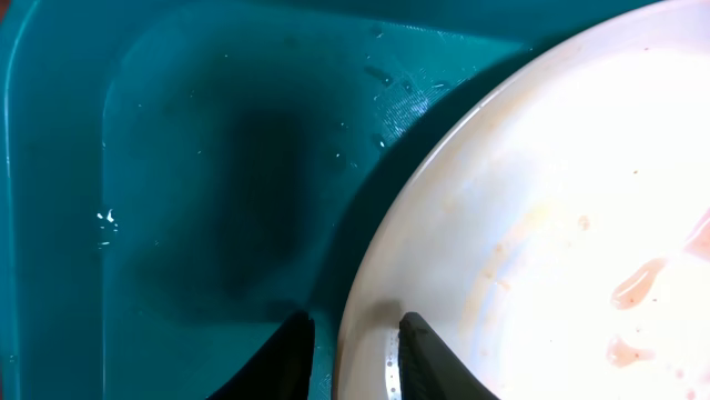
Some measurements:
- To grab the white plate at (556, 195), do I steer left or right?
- right
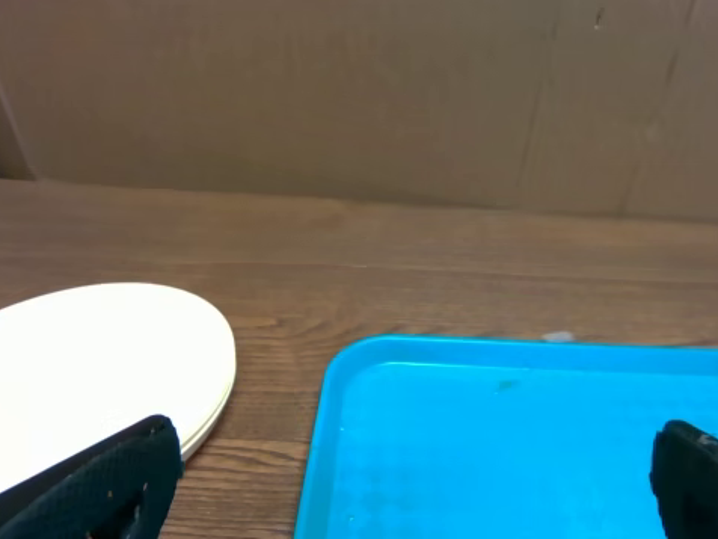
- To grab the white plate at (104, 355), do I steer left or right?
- left
